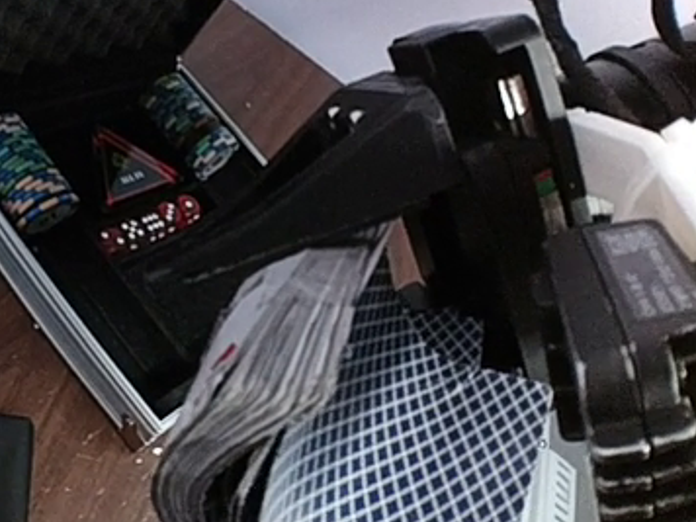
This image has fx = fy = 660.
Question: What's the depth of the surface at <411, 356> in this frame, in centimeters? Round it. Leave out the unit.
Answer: 14

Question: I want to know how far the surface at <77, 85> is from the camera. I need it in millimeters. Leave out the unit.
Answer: 377

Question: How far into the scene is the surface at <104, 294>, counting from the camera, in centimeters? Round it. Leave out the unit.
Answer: 34

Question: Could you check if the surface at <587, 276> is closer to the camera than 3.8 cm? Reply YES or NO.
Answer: NO.

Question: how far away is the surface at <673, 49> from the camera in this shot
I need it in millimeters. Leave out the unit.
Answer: 159

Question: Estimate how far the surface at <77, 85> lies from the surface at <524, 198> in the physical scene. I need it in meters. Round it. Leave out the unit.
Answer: 0.33

